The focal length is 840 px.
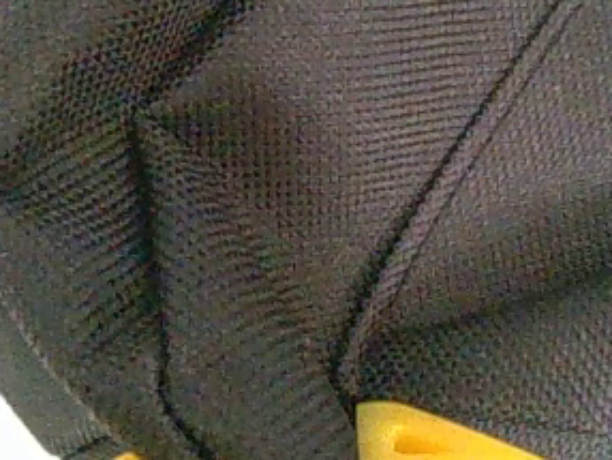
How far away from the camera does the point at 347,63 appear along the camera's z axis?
0.088 metres

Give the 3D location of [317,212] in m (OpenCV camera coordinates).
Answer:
(0.001, -0.002, 0.090)

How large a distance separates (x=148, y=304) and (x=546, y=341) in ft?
0.164

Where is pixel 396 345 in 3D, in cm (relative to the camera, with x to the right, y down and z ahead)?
(1.0, 1.3, 9.6)

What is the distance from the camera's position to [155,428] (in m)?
0.067

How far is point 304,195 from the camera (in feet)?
0.291

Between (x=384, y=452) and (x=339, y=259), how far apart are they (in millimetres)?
21

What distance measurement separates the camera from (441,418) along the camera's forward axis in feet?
0.284

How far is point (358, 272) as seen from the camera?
9.3 cm

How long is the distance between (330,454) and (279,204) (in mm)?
27

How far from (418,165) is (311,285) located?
0.058 ft

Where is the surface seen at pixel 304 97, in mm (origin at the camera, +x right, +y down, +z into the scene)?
(0, -14, 87)

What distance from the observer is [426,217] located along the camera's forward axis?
95 millimetres

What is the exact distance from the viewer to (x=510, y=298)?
0.102m

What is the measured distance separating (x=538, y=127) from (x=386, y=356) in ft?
0.106

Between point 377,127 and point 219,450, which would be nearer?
point 219,450

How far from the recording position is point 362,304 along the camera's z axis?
0.094 meters

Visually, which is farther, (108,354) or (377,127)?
(377,127)

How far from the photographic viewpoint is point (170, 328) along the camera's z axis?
6.8 centimetres

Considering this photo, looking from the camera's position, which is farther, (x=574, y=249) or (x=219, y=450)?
(x=574, y=249)
